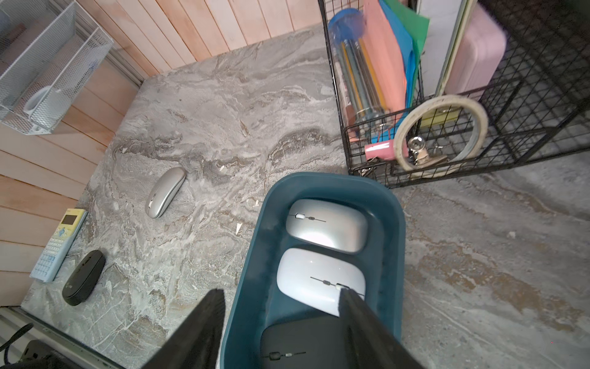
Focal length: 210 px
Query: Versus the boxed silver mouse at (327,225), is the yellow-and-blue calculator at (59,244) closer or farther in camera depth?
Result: Farther
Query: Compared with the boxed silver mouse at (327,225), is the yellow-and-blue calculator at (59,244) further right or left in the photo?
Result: Left
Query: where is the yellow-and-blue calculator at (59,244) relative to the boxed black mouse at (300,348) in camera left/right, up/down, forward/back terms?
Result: Left 56.2 centimetres, up 3.0 centimetres, forward 27.2 centimetres
